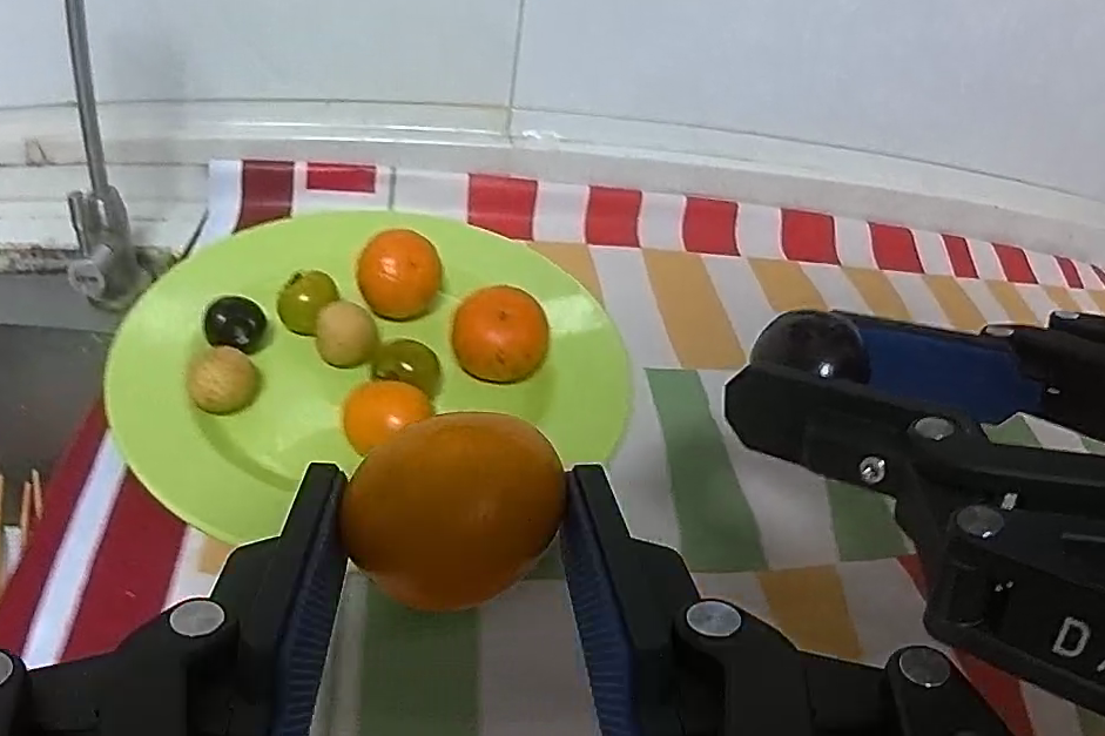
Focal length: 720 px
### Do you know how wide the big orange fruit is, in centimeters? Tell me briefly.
About 3.5 centimetres, judging by the image.

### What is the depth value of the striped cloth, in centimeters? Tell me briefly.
Looks like 25.0 centimetres.

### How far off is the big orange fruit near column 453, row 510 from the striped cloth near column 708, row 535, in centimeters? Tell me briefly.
Somewhere around 18.5 centimetres.

